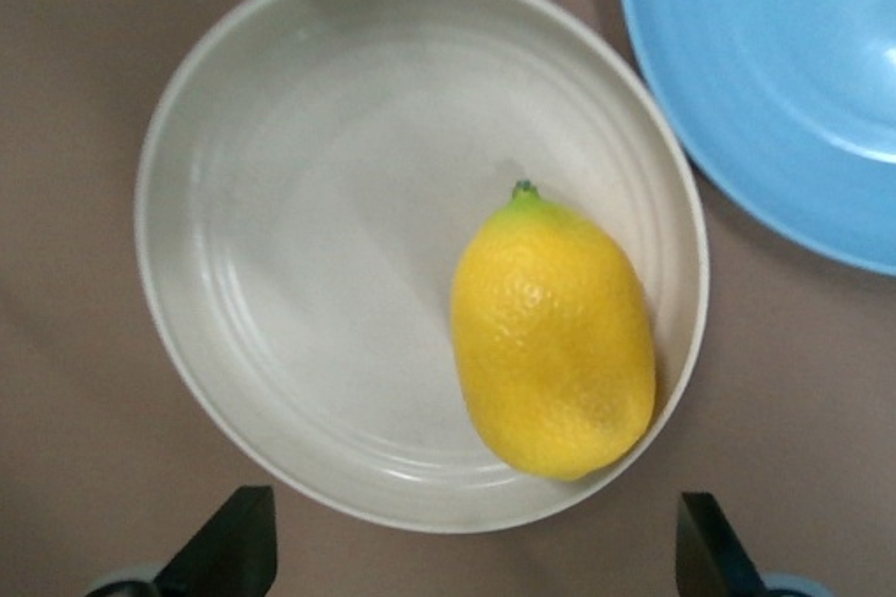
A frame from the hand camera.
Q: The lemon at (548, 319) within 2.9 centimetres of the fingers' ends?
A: No.
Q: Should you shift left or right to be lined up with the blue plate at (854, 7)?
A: I'm going with right.
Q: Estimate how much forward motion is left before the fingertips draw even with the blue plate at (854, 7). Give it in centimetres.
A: Something like 4.3 centimetres.
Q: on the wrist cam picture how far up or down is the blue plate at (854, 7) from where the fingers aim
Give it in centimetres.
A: Go 13.4 centimetres up.
